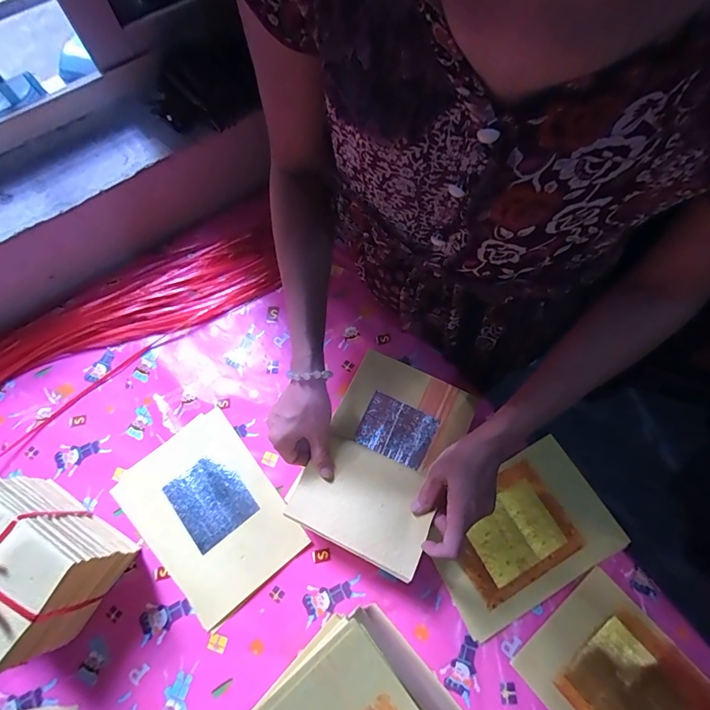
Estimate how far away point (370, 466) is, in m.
0.50
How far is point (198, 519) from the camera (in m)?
0.54
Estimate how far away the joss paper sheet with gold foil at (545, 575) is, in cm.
53.1
